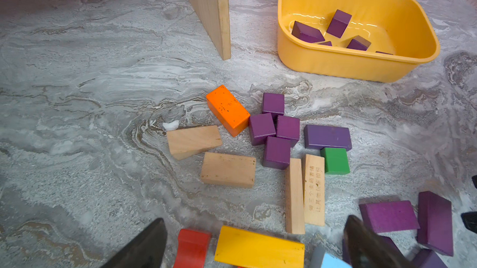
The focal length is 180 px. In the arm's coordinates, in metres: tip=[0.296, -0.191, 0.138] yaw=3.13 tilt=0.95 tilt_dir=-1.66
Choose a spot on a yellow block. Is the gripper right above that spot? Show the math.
Yellow block: at (248, 250)
Going straight down, the gripper lands at: (244, 223)
Error right in the image ~ 0.004 m
Error up in the image ~ -0.022 m
Image right, in the arm's axes = (cos(yaw), sin(yaw)) = (cos(3.13), sin(3.13)) = (-1.000, 0.012)
Image up, in the arm's axes = (-sin(yaw), cos(yaw)) = (-0.012, -1.000)
Move = error right * image right + error up * image up = 0.004 * (-1.000, 0.012) + (-0.022) * (-0.012, -1.000) = (-0.004, 0.022) m
New position = tip + move = (0.296, -0.191) + (-0.004, 0.022) = (0.292, -0.169) m
Distance to move = sqrt((-0.004)**2 + 0.022**2) = 0.022 m
Lined up (within 0.02 m)? 0.022 >= 0.02, so no
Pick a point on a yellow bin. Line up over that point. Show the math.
Yellow bin: at (390, 20)
Going straight down, the gripper lands at: (244, 223)
Error right in the image ~ 0.271 m
Error up in the image ~ 0.322 m
Image right, in the arm's axes = (cos(yaw), sin(yaw)) = (cos(3.13), sin(3.13)) = (-1.000, 0.012)
Image up, in the arm's axes = (-sin(yaw), cos(yaw)) = (-0.012, -1.000)
Move = error right * image right + error up * image up = 0.271 * (-1.000, 0.012) + 0.322 * (-0.012, -1.000) = (-0.275, -0.319) m
New position = tip + move = (0.296, -0.191) + (-0.275, -0.319) = (0.021, -0.510) m
Distance to move = sqrt((-0.275)**2 + (-0.319)**2) = 0.421 m
Lined up before the move (within 0.02 m)? 0.421 >= 0.02, so no
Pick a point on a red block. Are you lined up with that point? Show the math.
Red block: at (194, 241)
Going straight down, the gripper lands at: (244, 223)
Error right in the image ~ -0.048 m
Error up in the image ~ -0.014 m
Image right, in the arm's axes = (cos(yaw), sin(yaw)) = (cos(3.13), sin(3.13)) = (-1.000, 0.012)
Image up, in the arm's axes = (-sin(yaw), cos(yaw)) = (-0.012, -1.000)
Move = error right * image right + error up * image up = -0.048 * (-1.000, 0.012) + (-0.014) * (-0.012, -1.000) = (0.048, 0.013) m
New position = tip + move = (0.296, -0.191) + (0.048, 0.013) = (0.344, -0.178) m
Distance to move = sqrt(0.048**2 + 0.013**2) = 0.050 m
Lined up (within 0.02 m)? 0.050 >= 0.02, so no
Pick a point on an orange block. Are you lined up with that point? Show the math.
Orange block: at (226, 108)
Going straight down, the gripper lands at: (244, 223)
Error right in the image ~ -0.027 m
Error up in the image ~ 0.125 m
Image right, in the arm's axes = (cos(yaw), sin(yaw)) = (cos(3.13), sin(3.13)) = (-1.000, 0.012)
Image up, in the arm's axes = (-sin(yaw), cos(yaw)) = (-0.012, -1.000)
Move = error right * image right + error up * image up = -0.027 * (-1.000, 0.012) + 0.125 * (-0.012, -1.000) = (0.025, -0.125) m
New position = tip + move = (0.296, -0.191) + (0.025, -0.125) = (0.321, -0.316) m
Distance to move = sqrt(0.025**2 + (-0.125)**2) = 0.127 m
Lined up (within 0.02 m)? 0.127 >= 0.02, so no
